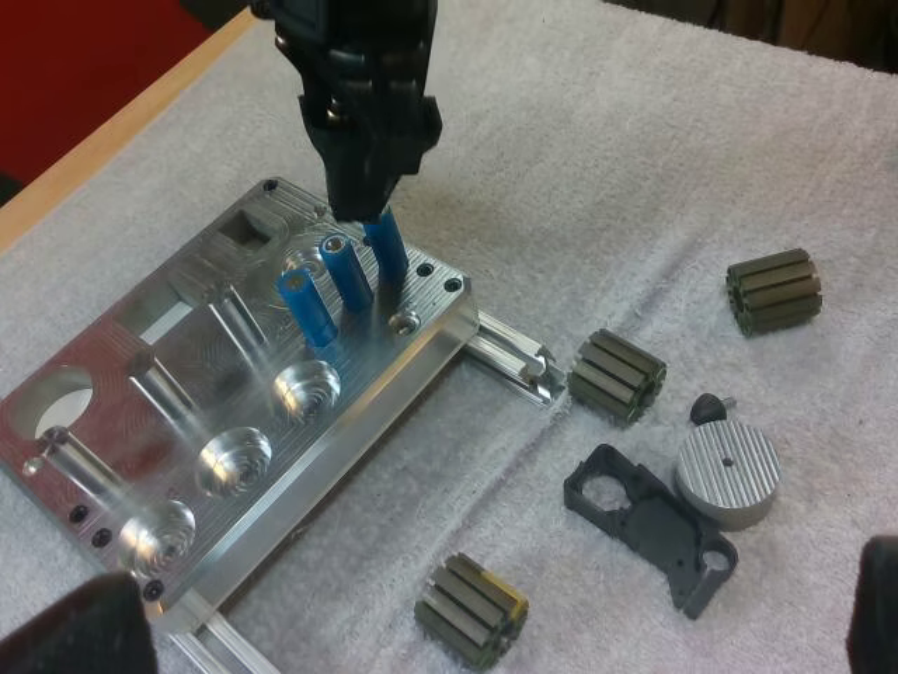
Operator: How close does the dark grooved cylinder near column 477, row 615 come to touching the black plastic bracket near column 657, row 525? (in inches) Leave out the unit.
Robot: 2.2
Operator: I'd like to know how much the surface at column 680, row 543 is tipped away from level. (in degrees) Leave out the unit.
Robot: 6
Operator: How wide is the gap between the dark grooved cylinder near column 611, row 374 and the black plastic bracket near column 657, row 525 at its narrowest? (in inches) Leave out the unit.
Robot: 0.6
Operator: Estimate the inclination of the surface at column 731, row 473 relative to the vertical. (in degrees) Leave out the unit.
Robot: 88
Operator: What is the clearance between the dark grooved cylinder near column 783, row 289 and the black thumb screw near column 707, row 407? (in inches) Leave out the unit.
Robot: 1.6
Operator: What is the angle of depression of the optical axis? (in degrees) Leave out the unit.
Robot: 53
